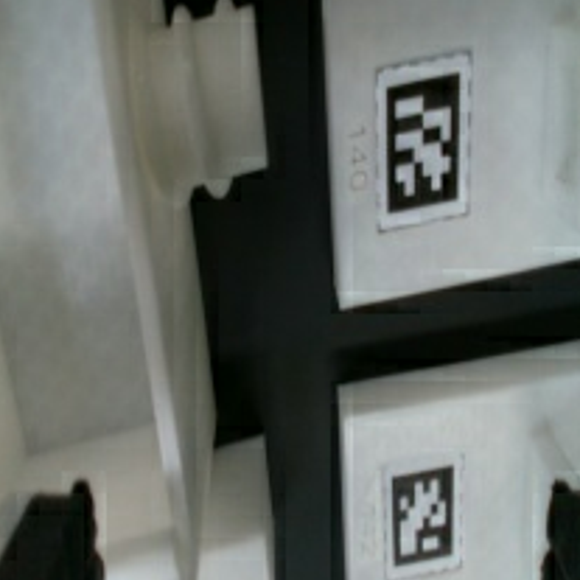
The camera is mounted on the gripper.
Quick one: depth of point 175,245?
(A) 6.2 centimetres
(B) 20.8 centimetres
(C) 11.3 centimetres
C
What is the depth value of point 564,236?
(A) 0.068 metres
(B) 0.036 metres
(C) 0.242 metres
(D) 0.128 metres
D
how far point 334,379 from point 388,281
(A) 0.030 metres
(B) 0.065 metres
A
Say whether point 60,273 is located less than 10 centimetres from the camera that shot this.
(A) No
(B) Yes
A
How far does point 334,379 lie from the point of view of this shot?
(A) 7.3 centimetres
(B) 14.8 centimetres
B
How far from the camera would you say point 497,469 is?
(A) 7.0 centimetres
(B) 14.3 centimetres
B
